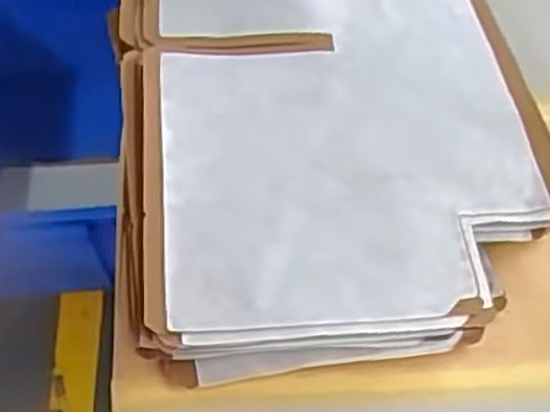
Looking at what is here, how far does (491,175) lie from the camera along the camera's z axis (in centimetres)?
39.9

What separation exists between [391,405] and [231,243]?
0.325 feet

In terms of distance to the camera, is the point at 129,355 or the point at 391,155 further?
the point at 391,155

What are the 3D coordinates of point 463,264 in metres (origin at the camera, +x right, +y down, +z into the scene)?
(0.083, 0.026, 0.367)

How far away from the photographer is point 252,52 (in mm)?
448

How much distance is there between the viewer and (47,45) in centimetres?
152.7

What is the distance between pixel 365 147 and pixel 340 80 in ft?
0.155

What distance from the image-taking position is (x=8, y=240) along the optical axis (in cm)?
113.3

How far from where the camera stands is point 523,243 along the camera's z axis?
41.0 cm

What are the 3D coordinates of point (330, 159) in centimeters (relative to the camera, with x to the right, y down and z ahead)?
(2.7, -2.2, 40.2)

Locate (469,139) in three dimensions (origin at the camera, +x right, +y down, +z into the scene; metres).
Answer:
(0.096, -0.033, 0.415)

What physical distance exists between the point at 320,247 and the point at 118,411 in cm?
11.1

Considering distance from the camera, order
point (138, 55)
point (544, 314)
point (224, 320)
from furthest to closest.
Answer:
point (138, 55), point (544, 314), point (224, 320)

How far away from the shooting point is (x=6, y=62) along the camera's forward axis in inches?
63.23

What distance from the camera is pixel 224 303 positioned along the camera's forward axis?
0.351 meters

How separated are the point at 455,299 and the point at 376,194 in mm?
65

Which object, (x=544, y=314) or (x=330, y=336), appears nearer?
(x=330, y=336)

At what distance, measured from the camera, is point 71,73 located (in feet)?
5.233

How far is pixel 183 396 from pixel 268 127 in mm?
139

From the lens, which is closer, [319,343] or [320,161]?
[319,343]

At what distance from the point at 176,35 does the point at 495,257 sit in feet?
0.664

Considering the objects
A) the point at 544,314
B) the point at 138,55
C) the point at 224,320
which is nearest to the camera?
the point at 224,320

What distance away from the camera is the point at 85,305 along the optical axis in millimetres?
1220
